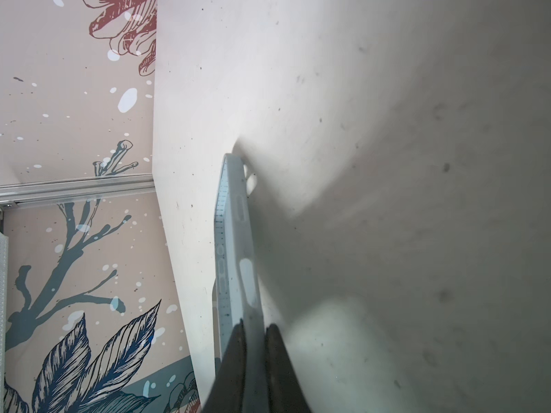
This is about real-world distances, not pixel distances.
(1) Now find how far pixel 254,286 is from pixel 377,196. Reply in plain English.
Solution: ~5.8cm
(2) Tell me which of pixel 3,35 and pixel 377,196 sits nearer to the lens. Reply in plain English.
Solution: Going with pixel 377,196.
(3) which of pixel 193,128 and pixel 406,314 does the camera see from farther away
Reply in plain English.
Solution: Farther: pixel 193,128
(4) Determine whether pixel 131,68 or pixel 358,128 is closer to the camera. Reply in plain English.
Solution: Pixel 358,128 is nearer.
